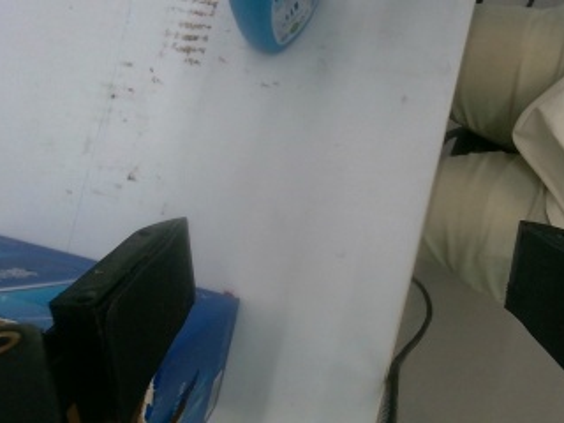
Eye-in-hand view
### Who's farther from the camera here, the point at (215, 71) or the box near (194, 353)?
The point at (215, 71) is the more distant one.

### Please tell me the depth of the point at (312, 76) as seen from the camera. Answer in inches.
Looks like 13.1 inches.

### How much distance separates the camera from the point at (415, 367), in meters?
0.861 meters.

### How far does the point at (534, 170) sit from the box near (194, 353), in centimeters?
About 37.7 centimeters apart.

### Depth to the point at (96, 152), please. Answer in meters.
0.353 meters or so.

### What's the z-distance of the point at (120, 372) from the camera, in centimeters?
It's 6.7 centimeters away.

